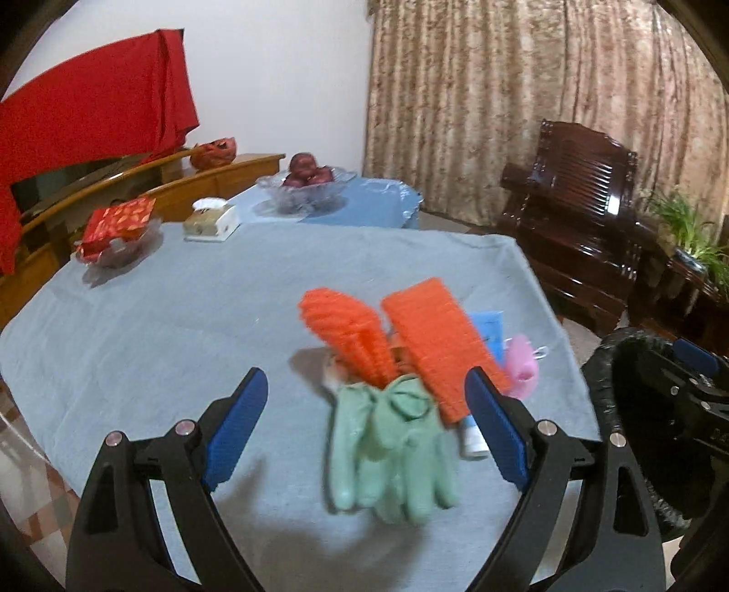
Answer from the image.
camera-nearest of the surface at (x=536, y=218) and the surface at (x=478, y=454): surface at (x=478, y=454)
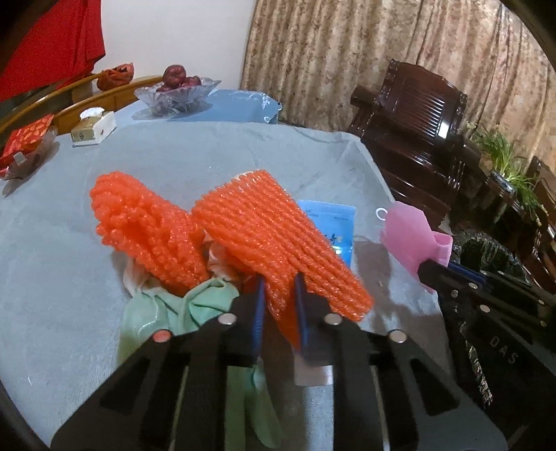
camera-nearest of the surface at (x=441, y=135) and the surface at (x=320, y=234): surface at (x=320, y=234)
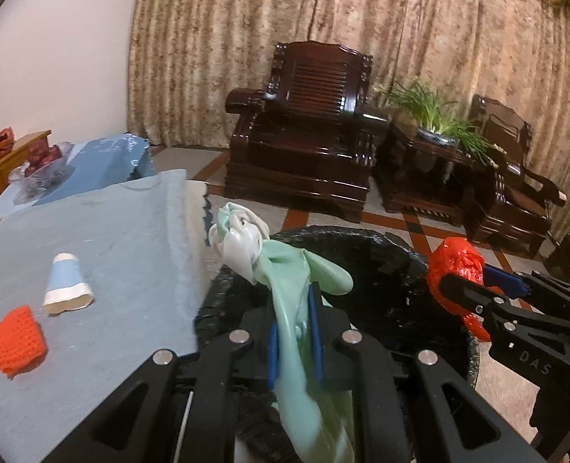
camera-nearest of the surface at (x=259, y=407) and the surface at (x=262, y=164): surface at (x=259, y=407)
